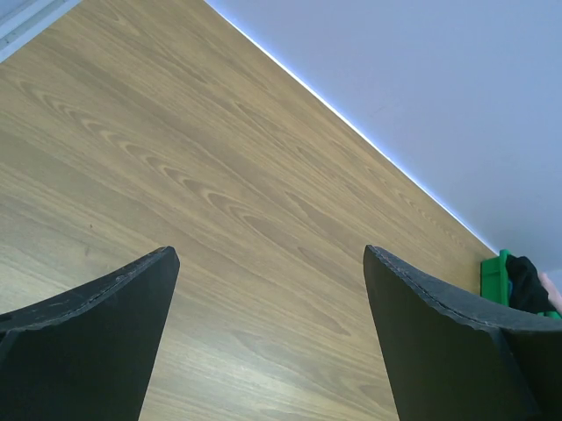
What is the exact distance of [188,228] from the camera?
0.415 metres

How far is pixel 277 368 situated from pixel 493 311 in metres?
0.389

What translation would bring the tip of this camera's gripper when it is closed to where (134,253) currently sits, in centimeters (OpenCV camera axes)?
(-15.5, 2.5, 22.0)

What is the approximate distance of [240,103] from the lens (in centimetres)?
53.1

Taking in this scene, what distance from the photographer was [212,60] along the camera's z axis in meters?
0.528

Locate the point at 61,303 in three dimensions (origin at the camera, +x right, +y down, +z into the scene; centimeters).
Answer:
(-5.6, 2.2, 8.6)

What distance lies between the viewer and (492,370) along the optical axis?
0.061 meters

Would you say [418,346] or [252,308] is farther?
[252,308]

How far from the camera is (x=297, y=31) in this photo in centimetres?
56.9

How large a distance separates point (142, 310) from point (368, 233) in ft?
1.744

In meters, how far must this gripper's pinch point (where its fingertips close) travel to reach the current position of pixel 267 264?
0.319

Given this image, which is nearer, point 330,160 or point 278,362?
point 278,362

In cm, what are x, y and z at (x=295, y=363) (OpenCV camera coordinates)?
(1.5, 19.0, 43.9)

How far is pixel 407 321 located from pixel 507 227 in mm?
860

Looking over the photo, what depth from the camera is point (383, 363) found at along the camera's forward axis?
20.77 inches

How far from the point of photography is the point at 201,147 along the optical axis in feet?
1.521

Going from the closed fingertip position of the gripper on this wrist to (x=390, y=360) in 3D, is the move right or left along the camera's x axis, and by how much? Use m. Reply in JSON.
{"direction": "right", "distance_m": 0.043}

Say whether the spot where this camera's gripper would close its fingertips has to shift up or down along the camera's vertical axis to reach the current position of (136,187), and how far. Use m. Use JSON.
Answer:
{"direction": "up", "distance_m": 0.049}

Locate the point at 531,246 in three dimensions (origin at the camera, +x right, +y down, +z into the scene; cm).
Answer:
(61.1, 7.5, 83.6)

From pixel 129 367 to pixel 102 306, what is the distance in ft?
0.093

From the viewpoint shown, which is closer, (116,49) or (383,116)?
(116,49)

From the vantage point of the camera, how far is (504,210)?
2.512 feet

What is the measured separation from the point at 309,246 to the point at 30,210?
34.5 cm

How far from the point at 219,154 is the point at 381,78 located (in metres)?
0.324

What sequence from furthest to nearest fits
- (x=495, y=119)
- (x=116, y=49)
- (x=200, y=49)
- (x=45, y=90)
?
(x=495, y=119) → (x=200, y=49) → (x=116, y=49) → (x=45, y=90)

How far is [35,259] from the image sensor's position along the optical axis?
317mm

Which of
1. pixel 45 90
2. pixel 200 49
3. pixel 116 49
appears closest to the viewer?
pixel 45 90
